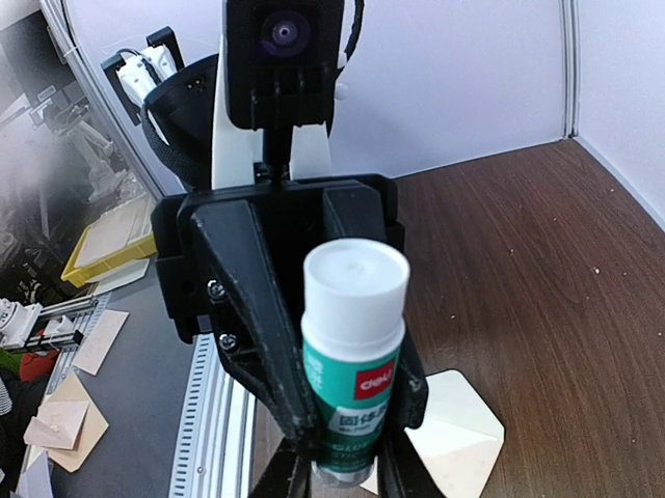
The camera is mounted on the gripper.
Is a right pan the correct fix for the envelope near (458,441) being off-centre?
yes
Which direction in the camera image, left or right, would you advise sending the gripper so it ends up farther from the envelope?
left
